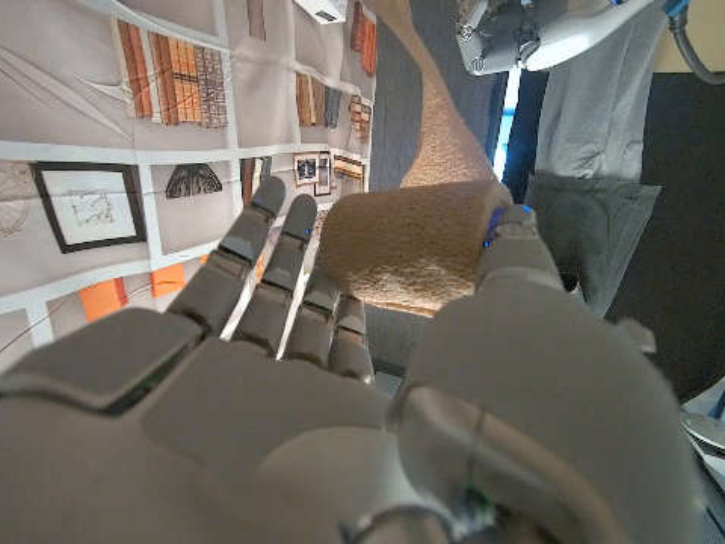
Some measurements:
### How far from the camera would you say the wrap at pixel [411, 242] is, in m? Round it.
0.11

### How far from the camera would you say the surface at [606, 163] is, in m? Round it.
1.18

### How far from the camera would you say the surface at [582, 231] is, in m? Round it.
1.33

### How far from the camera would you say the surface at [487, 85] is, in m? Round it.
1.75

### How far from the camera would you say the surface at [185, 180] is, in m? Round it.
0.51

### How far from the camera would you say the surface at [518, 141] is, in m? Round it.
1.77

